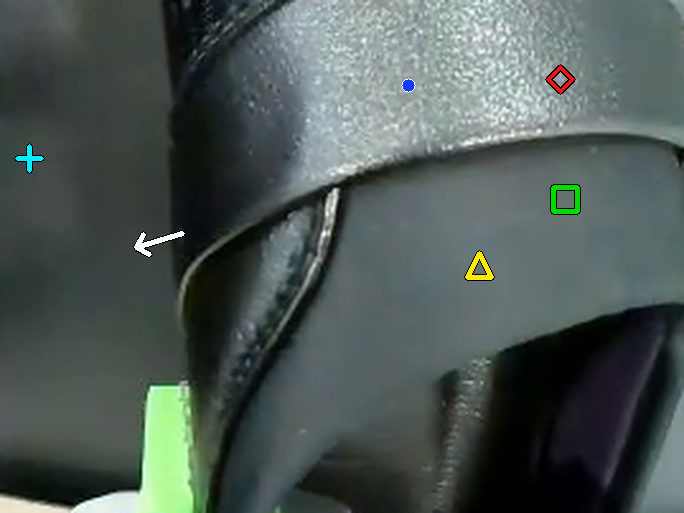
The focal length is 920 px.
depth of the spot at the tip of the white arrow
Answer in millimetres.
215
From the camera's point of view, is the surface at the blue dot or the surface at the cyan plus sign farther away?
surface at the cyan plus sign
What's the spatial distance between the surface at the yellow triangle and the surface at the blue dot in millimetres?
19
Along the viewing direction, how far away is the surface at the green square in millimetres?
89
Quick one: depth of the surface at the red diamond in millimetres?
90
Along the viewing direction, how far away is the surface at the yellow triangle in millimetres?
87
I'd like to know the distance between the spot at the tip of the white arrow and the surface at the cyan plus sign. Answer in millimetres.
33
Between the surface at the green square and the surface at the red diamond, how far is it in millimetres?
12
